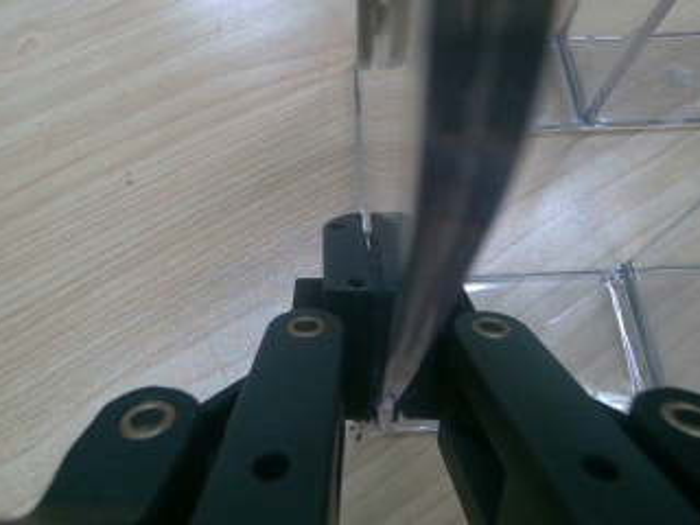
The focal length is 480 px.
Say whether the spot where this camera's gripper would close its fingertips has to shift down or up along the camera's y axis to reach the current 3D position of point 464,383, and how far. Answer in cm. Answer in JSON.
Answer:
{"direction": "down", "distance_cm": 2.3}

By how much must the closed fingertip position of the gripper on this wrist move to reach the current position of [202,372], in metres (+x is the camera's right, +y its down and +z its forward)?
(-0.048, 0.038, 0.036)

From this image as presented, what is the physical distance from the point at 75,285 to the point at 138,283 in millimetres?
22

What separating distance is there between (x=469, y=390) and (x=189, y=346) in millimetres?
102

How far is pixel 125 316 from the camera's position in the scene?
15.1 centimetres

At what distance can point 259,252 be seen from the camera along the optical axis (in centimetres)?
15.8

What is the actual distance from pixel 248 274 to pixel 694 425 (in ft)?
0.405

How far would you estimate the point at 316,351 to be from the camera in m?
0.073

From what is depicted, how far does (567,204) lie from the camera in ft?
0.530

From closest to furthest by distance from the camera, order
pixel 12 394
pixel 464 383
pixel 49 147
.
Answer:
pixel 464 383
pixel 12 394
pixel 49 147

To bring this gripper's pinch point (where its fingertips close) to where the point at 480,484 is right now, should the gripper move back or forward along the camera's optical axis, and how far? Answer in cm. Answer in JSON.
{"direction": "back", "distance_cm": 3.6}

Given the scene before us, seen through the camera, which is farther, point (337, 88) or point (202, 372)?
point (337, 88)

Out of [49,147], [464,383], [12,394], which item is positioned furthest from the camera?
[49,147]

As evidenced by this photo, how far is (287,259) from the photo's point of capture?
0.516ft

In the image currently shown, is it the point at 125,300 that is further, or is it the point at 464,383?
the point at 125,300

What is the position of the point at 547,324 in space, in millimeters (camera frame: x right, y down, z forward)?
(60, 19, 146)

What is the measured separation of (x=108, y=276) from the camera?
157 mm

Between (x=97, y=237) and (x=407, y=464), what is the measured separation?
0.126 metres

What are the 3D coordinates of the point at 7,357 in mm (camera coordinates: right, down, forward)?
(-108, 30, 147)

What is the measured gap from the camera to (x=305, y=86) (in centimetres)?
18.5

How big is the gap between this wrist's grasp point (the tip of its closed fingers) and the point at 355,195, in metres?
0.061

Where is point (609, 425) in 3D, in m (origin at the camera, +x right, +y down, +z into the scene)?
(0.031, 0.020, 0.057)

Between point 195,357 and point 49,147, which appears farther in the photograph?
point 49,147

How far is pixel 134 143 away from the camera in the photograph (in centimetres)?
17.8

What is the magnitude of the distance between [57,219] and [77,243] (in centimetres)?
1.4

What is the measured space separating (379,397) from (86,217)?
13.2cm

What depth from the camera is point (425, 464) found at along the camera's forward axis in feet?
0.431
